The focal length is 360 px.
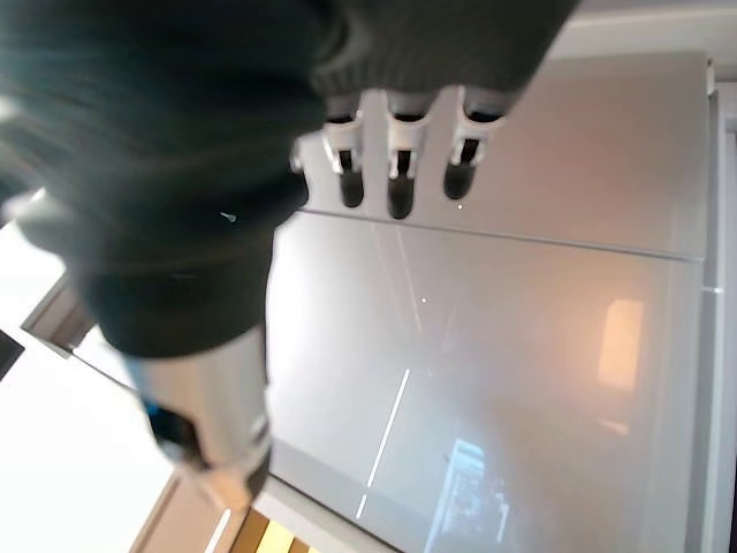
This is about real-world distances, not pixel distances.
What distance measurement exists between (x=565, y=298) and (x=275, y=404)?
34.4 centimetres

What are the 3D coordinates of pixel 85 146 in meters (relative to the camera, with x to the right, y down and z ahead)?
(-0.035, -0.019, 0.048)

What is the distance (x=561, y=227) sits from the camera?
0.431 meters

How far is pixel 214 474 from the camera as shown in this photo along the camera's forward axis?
0.080 metres

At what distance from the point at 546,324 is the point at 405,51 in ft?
1.218

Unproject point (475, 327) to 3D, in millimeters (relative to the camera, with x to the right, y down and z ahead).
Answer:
(135, 37, 398)

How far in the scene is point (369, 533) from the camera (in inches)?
12.99

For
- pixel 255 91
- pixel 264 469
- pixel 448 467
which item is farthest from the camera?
pixel 448 467

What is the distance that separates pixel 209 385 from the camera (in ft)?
0.230

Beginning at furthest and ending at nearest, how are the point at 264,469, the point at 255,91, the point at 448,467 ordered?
1. the point at 448,467
2. the point at 264,469
3. the point at 255,91

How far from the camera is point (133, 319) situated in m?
0.061

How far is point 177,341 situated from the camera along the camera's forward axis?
0.064 m

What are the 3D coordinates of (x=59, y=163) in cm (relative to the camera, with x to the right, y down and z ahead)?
(-3.9, -1.8, 4.9)

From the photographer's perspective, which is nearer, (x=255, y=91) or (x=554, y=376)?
(x=255, y=91)

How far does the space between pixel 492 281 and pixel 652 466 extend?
0.217m

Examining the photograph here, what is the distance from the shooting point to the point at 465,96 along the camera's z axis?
0.125 m

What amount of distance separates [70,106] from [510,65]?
7.6cm

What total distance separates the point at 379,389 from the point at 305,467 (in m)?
0.110

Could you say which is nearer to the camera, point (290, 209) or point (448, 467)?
point (290, 209)

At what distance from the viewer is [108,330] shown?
0.207 feet

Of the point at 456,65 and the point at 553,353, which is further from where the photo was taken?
the point at 553,353

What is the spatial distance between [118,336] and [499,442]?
340mm

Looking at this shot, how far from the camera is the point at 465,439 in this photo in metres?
0.338
